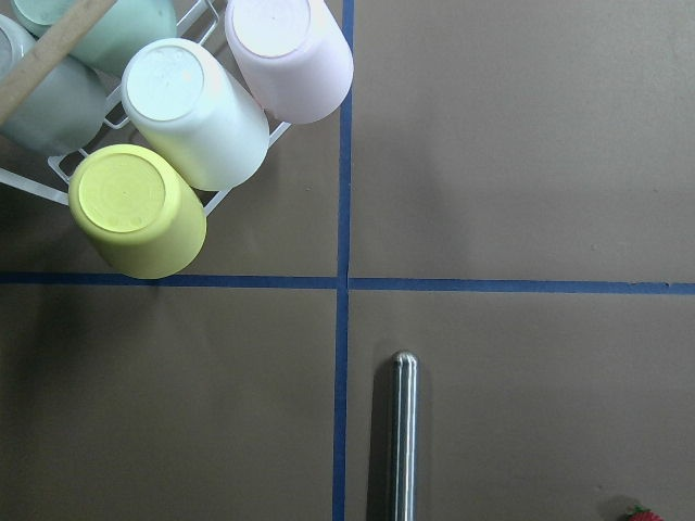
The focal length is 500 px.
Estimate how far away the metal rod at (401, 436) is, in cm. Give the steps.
True size: about 2.0 cm
Edges: (390, 436), (416, 436)
Apparent size = 416 - 390 = 26 px
Distance = focal length * true size / apparent size = 500 * 2.0 / 26 = 38.5 cm
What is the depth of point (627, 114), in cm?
42.4
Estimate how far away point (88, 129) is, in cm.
35.2
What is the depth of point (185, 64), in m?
0.27
